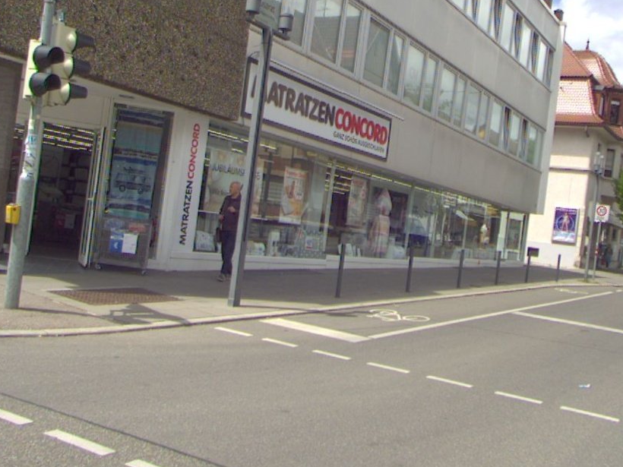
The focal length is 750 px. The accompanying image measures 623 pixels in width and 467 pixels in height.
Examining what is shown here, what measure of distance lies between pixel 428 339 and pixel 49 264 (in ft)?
20.2

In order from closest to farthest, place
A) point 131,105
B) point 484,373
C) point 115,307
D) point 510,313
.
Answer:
point 484,373 < point 115,307 < point 131,105 < point 510,313

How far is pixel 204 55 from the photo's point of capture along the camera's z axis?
12.6 m

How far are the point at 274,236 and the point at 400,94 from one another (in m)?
5.97

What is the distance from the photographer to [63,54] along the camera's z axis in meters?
8.00

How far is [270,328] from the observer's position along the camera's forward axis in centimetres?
960

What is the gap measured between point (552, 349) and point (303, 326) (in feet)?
11.9

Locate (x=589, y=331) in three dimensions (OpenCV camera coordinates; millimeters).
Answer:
(5018, 1698, 13464)

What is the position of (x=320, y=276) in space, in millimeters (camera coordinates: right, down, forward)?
(210, 897, 16346)

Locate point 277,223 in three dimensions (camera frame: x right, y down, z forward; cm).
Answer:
(-83, -24, 1842)

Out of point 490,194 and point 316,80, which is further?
point 490,194

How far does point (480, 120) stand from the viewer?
24946 millimetres

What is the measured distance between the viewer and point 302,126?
51.9 ft

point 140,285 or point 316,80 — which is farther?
point 316,80

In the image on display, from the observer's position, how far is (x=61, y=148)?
2902 cm

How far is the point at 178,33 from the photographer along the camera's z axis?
1206 centimetres

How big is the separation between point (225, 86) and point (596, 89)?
33.6 metres

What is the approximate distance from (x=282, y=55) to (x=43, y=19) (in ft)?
21.7

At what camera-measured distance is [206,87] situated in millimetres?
12730

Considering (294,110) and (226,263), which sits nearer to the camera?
(226,263)

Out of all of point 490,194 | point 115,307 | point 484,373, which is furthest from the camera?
point 490,194

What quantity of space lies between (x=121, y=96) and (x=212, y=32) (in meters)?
1.86

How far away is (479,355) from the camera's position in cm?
945
